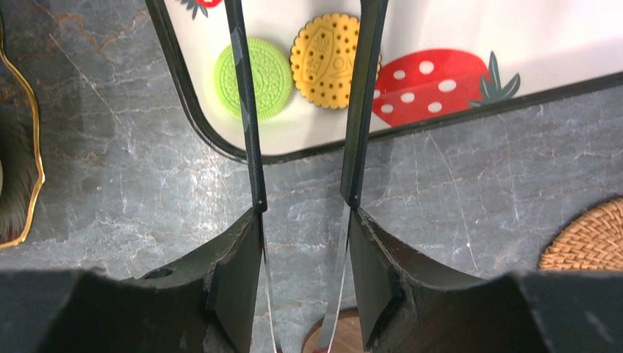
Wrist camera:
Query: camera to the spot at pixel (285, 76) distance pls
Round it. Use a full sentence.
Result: From the viewpoint of this photo, the spot at pixel (285, 76) is 17 cm away.
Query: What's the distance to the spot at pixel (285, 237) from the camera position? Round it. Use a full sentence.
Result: The distance from the camera to the spot at pixel (285, 237) comes out to 22 cm.
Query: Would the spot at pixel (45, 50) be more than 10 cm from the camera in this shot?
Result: yes
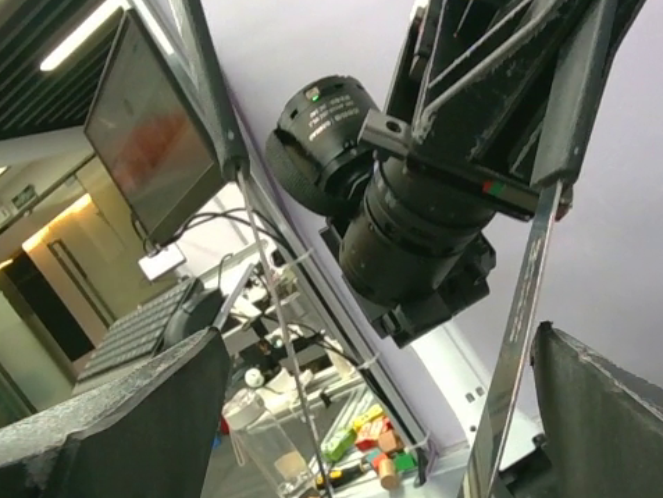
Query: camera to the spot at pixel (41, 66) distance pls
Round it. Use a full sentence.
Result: From the viewpoint of this photo, the spot at pixel (41, 66) is 415 cm away.
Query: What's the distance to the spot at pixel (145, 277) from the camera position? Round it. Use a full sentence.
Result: The distance from the camera to the spot at pixel (145, 277) comes out to 534 cm.
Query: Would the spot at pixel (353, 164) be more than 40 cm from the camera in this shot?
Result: no
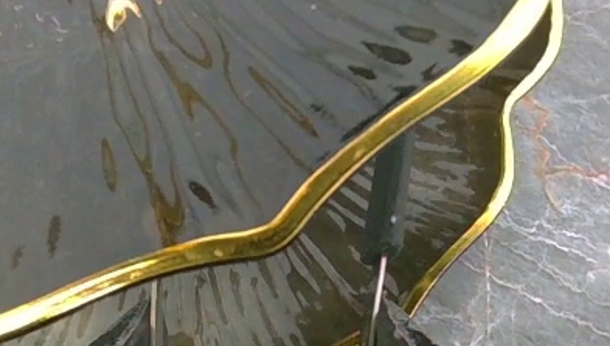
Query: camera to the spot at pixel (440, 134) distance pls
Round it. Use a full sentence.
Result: From the viewpoint of this photo, the spot at pixel (440, 134) is 17 cm away.
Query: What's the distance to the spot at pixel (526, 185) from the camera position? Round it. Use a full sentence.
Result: The distance from the camera to the spot at pixel (526, 185) comes out to 21 cm.
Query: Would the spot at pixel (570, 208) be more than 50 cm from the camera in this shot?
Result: no
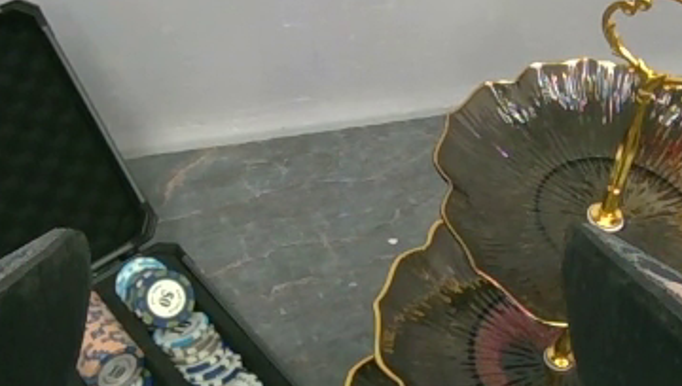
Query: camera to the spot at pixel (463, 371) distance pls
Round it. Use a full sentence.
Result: From the viewpoint of this photo, the spot at pixel (463, 371) is 44 cm away.
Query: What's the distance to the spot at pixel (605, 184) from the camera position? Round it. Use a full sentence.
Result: The distance from the camera to the spot at pixel (605, 184) comes out to 38 cm.
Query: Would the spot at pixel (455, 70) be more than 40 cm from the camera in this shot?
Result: yes
